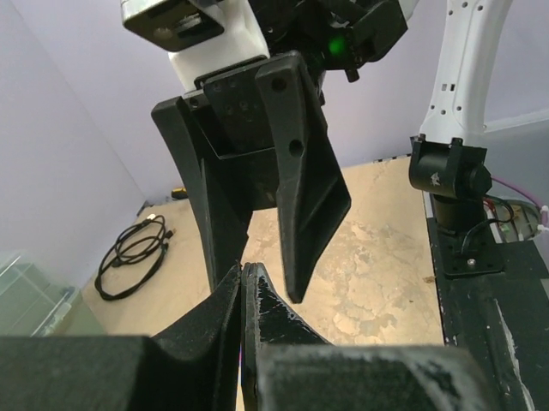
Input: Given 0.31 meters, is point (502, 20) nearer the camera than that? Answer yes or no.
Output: No
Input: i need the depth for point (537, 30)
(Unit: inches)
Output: 24.4 inches
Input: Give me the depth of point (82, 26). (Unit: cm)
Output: 78.4 centimeters
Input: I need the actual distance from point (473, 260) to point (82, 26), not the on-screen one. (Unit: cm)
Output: 86.8 centimeters
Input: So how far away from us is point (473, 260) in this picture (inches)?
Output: 18.8 inches
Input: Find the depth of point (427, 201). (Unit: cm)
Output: 62.4 centimeters
